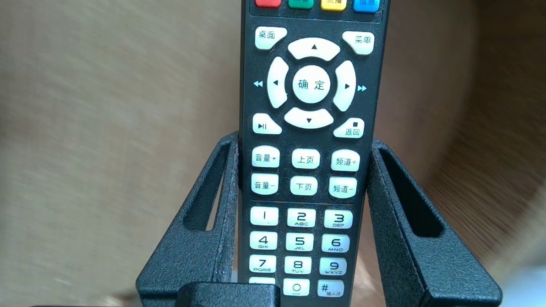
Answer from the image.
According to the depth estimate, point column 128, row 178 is 7 in from the camera.
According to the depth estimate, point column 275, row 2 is 4 in from the camera.
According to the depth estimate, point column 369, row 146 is 4 in from the camera.
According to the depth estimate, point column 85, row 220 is 7 in from the camera.
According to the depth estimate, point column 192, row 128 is 7 in from the camera.
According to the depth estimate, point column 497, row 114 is 9 in from the camera.
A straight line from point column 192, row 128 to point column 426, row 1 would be 9 in long.
